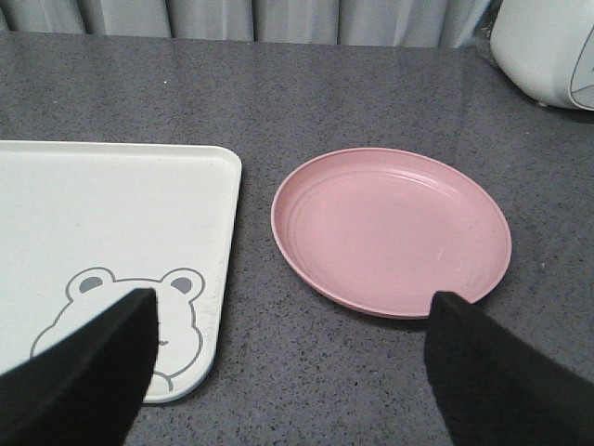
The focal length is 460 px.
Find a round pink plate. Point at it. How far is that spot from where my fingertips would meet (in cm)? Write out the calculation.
Where the fingertips would meet: pixel (296, 325), depth: about 12.0 cm
Round pink plate: pixel (384, 228), depth: about 41.4 cm
Forward = object depth - fingertip depth = 41.4 - 12.0 = 29.4 cm
Right of the fingertips: about 7.9 cm
Down from the fingertips: about -1.4 cm
Distance = sqrt(forward^2 + right^2 + down^2) = sqrt(29.4^2 + 7.9^2 + (-1.4)^2) = 30.5 cm
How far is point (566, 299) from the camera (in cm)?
37.1
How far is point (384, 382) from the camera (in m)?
0.316
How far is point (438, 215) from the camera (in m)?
0.427
